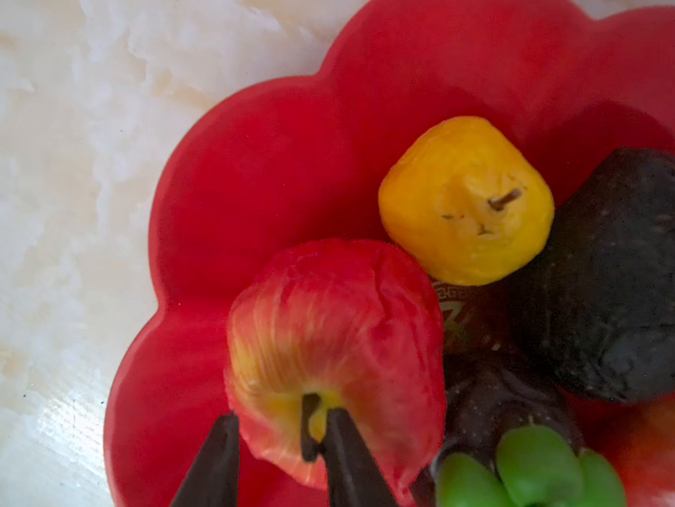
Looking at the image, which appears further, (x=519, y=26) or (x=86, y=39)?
(x=86, y=39)

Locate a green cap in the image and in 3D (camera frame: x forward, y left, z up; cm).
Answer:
(526,487), at (12.3, -4.9, -5.8)

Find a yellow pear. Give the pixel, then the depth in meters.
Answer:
(463, 200), 0.126 meters

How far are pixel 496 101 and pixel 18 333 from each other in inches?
8.75

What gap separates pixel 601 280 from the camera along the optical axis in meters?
0.133

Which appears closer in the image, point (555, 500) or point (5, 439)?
point (555, 500)

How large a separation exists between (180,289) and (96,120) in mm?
96

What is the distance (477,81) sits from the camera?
14.4 centimetres

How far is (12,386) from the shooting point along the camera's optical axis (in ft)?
0.553

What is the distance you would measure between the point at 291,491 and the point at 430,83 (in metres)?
0.154

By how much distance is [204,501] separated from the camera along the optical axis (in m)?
0.070

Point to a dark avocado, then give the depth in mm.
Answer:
[628, 275], 131 mm

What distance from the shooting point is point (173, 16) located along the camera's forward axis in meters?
0.162

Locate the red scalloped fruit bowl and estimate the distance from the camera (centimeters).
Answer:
(463, 24), 13.0 centimeters

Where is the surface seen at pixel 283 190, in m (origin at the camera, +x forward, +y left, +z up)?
(0.144, 0.021, 0.022)

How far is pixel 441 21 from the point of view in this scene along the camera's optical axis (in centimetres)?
12.8

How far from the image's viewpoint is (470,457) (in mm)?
131

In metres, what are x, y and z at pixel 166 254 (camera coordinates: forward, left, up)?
(0.123, 0.056, 0.000)

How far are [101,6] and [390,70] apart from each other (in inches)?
5.38

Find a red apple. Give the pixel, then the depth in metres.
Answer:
(337, 335), 0.105 metres

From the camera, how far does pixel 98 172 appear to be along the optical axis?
6.48 inches

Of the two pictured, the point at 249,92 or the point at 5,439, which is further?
the point at 5,439
